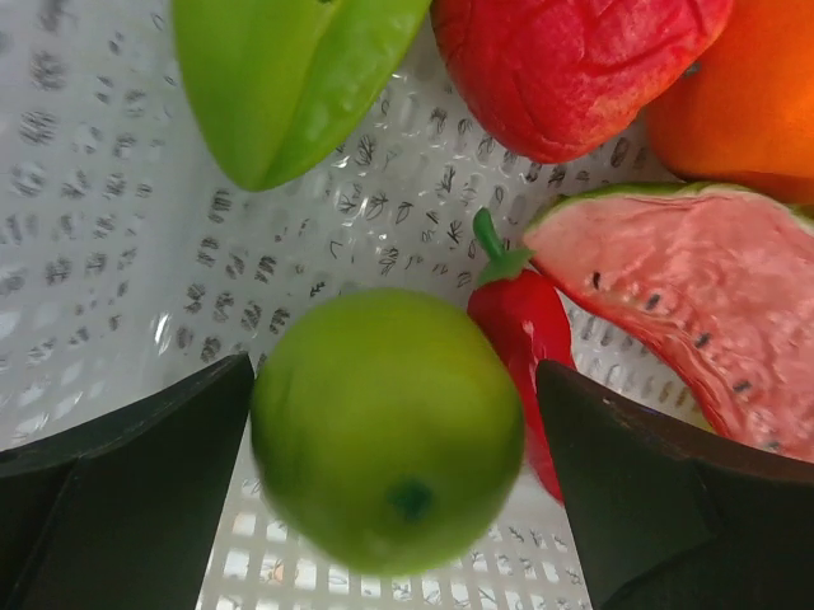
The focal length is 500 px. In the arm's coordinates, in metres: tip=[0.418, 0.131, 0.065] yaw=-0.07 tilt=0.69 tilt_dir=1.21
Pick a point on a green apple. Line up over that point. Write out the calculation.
Green apple: at (388, 426)
Where the gripper would land: (392, 369)
Error right in the image ≈ -0.010 m
Error up in the image ≈ 0.001 m
Image right, in the arm's axes = (cos(yaw), sin(yaw)) = (cos(-0.07), sin(-0.07)) = (0.998, -0.070)
Image up, in the arm's axes = (-sin(yaw), cos(yaw)) = (0.070, 0.998)
Move = error right × image right + error up × image up = -0.010 × (0.998, -0.070) + 0.001 × (0.070, 0.998) = (-0.010, 0.002) m
New position = tip + move = (0.418, 0.131) + (-0.010, 0.002) = (0.408, 0.133) m
Distance to move = √((-0.010)² + 0.002²) = 0.010 m
Lined up before moving (within 0.02 m)? 0.010 < 0.02, so yes
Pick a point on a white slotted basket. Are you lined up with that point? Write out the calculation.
White slotted basket: at (115, 191)
Where the gripper would land: (392, 369)
Error right in the image ≈ -0.072 m
Error up in the image ≈ 0.051 m
Image right, in the arm's axes = (cos(yaw), sin(yaw)) = (cos(-0.07), sin(-0.07)) = (0.998, -0.070)
Image up, in the arm's axes = (-sin(yaw), cos(yaw)) = (0.070, 0.998)
Move = error right × image right + error up × image up = -0.072 × (0.998, -0.070) + 0.051 × (0.070, 0.998) = (-0.068, 0.056) m
New position = tip + move = (0.418, 0.131) + (-0.068, 0.056) = (0.350, 0.187) m
Distance to move = √((-0.068)² + 0.056²) = 0.088 m
Lined up (within 0.02 m)? 0.088 ≥ 0.02, so no
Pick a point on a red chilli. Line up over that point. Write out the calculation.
Red chilli: at (528, 343)
Where the gripper would land: (392, 369)
Error right in the image ≈ 0.043 m
Error up in the image ≈ 0.006 m
Image right, in the arm's axes = (cos(yaw), sin(yaw)) = (cos(-0.07), sin(-0.07)) = (0.998, -0.070)
Image up, in the arm's axes = (-sin(yaw), cos(yaw)) = (0.070, 0.998)
Move = error right × image right + error up × image up = 0.043 × (0.998, -0.070) + 0.006 × (0.070, 0.998) = (0.043, 0.003) m
New position = tip + move = (0.418, 0.131) + (0.043, 0.003) = (0.461, 0.134) m
Distance to move = √(0.043² + 0.003²) = 0.043 m
Lined up before moving (within 0.02 m)? 0.043 ≥ 0.02, so no
